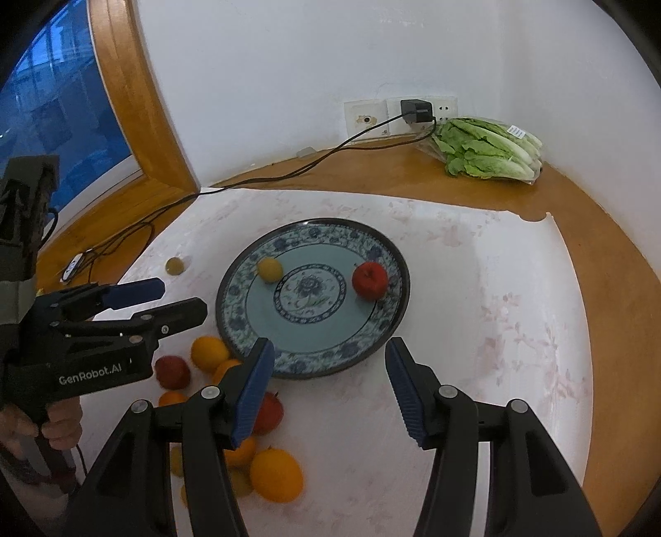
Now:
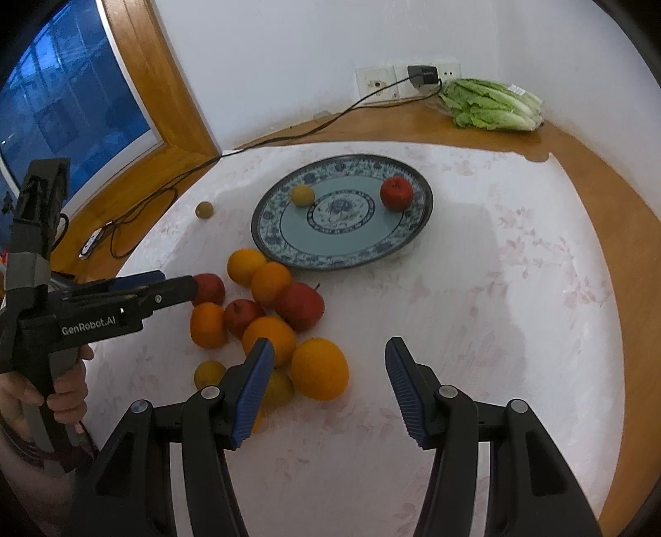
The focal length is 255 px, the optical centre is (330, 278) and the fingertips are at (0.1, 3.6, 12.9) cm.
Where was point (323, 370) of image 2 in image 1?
[280, 474]
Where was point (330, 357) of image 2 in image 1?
[287, 465]
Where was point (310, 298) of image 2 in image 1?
[269, 402]
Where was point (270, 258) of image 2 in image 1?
[232, 354]
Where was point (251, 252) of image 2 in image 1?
[213, 342]
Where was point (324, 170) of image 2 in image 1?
[297, 235]
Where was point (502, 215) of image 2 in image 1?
[486, 303]
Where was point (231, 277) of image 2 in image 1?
[195, 364]
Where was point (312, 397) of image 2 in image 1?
[268, 498]
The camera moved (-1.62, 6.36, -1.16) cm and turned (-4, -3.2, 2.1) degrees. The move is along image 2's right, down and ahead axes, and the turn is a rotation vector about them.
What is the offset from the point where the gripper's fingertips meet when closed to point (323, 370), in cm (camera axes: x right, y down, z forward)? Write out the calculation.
In image 1: (280, 474)
Lens distortion: too large to triangulate
Estimated depth ~ 13.3 cm
Right of the camera ~ -0.4 cm
Down from the camera ~ 5.0 cm
Offset = (right, down, depth) - fingertips = (-0.4, 5.0, 13.3) - (0.1, 3.6, 12.9) = (-0.5, 1.4, 0.4) cm
Would closing now pinch that exact spot? maybe
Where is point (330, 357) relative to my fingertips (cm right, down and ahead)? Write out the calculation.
In image 1: (287, 465)
Lens distortion: too large to triangulate
Estimated depth ~ 13.8 cm
Right of the camera = (x - centre x) * depth / focal length = (330 - 330) * 13.8 / 255 = 0.0 cm
Down from the camera = (y - centre y) * depth / focal length = (357 - 278) * 13.8 / 255 = 4.3 cm
Offset = (right, down, depth) - fingertips = (0.0, 4.3, 13.8) - (0.1, 3.6, 12.9) = (-0.1, 0.7, 0.9) cm
Would closing now pinch that exact spot? maybe
